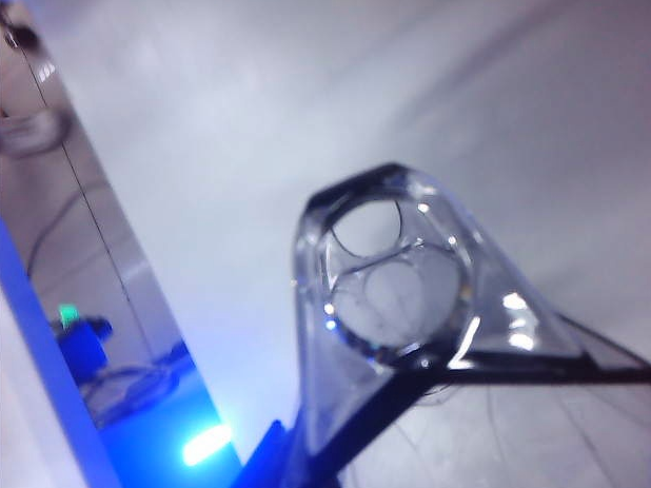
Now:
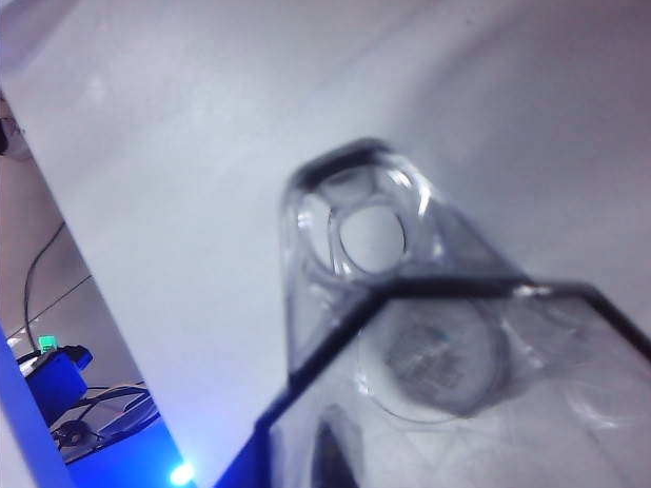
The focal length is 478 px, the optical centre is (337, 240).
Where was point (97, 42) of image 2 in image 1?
[147, 4]
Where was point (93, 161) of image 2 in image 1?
[138, 122]
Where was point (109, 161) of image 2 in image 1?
[154, 122]
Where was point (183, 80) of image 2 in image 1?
[234, 44]
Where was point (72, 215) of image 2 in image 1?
[114, 174]
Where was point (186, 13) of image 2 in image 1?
out of view
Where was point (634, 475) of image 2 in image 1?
out of view
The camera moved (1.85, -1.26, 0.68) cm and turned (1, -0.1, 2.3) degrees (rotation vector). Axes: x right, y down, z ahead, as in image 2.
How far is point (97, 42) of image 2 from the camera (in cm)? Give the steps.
Same point in image 1: (147, 4)
Lens distortion: small
With the camera's turn undone = (147, 4) rotated by (-1, 0.1, -2.3) degrees = (140, 22)
Shift in x = 140 − 97 = 43 px
Pixels from centre = 140 − 337 = -197 px
Depth = (focal length × move right − pixels from centre × move ahead) ÷ shift = (478 × 1.85 − (-197) × 0.68) ÷ 43 = (884.3 − (-133.96)) ÷ 43 = 1018.26 ÷ 43 = 23.7 cm
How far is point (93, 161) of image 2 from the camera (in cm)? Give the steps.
Same point in image 1: (138, 122)
Lens distortion: small
With the camera's turn undone = (138, 122) rotated by (-1, 0.1, -2.3) degrees = (135, 139)
Shift in x = 135 − 93 = 42 px
Pixels from centre = 135 − 337 = -202 px
Depth = (focal length × move right − pixels from centre × move ahead) ÷ shift = (478 × 1.85 − (-202) × 0.68) ÷ 42 = (884.3 − (-137.36)) ÷ 42 = 1021.66 ÷ 42 = 24.3 cm
